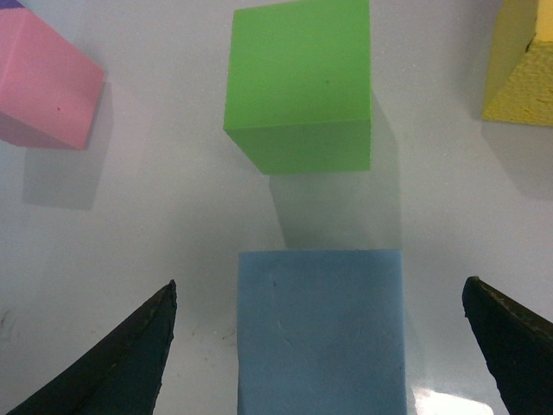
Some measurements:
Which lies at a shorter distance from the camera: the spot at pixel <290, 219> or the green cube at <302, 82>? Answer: the green cube at <302, 82>
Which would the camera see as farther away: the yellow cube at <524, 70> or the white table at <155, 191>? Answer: the white table
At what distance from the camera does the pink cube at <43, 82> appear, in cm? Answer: 20.4 cm
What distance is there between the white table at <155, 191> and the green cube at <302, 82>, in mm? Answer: 128 mm
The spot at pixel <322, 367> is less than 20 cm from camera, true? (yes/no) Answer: yes
